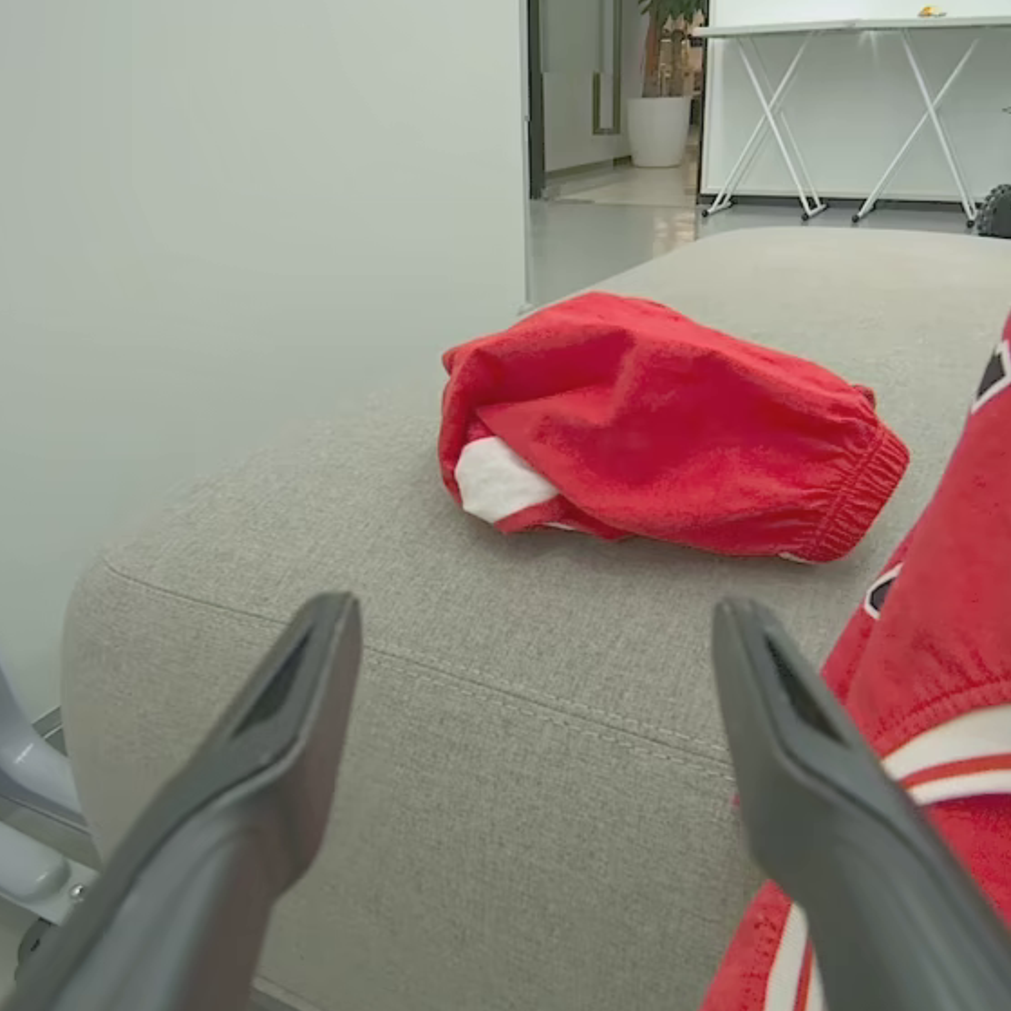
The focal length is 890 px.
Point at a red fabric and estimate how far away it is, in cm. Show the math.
Location: (704, 444)
Opposite edges: (443, 400), (905, 449)
Size in pixels = √((905 − 443)² + (449 − 400)²) = 465 px
Physical size ≈ 18.3 cm
Depth = focal length × physical size / size in pixels = 890 × 18.3 / 465 = 35.0 cm
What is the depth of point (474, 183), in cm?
114.7
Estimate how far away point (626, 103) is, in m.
4.653
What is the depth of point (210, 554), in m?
0.424
